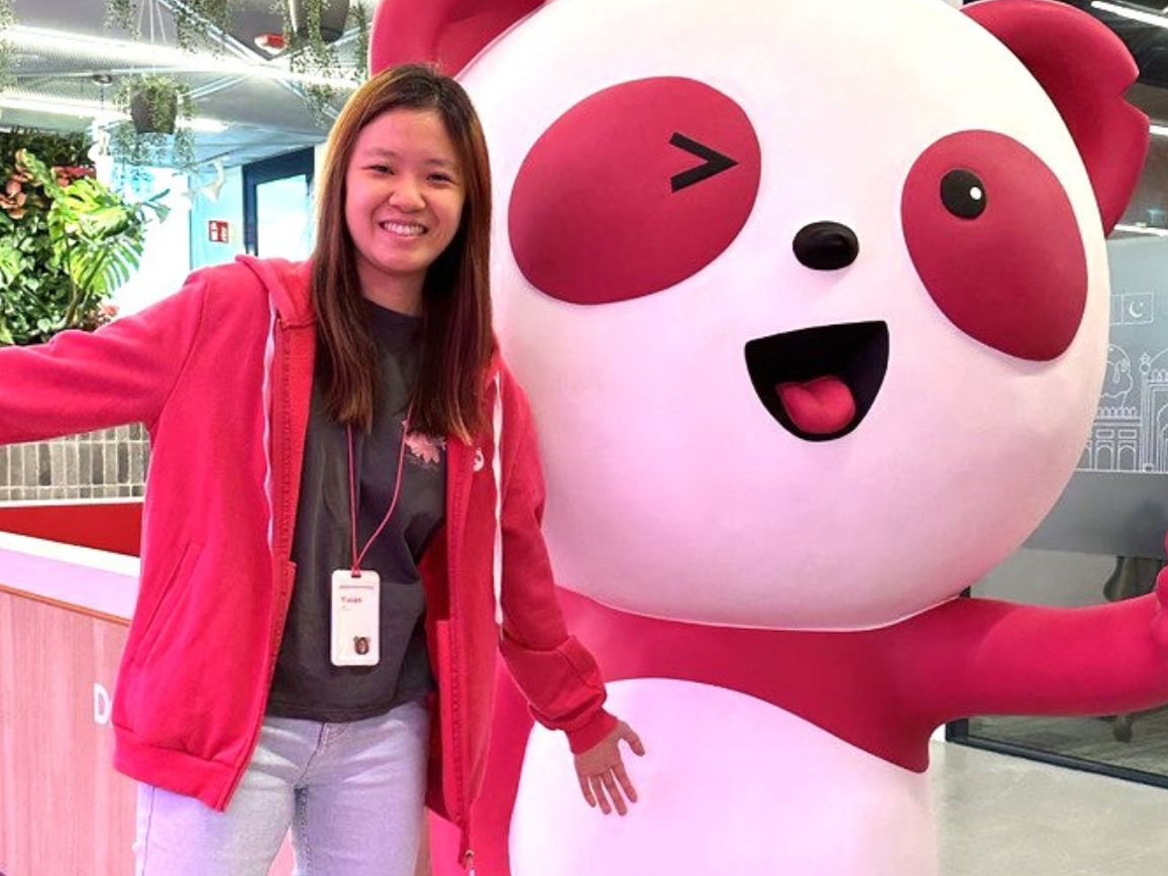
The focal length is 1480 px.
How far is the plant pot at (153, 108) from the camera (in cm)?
669.1
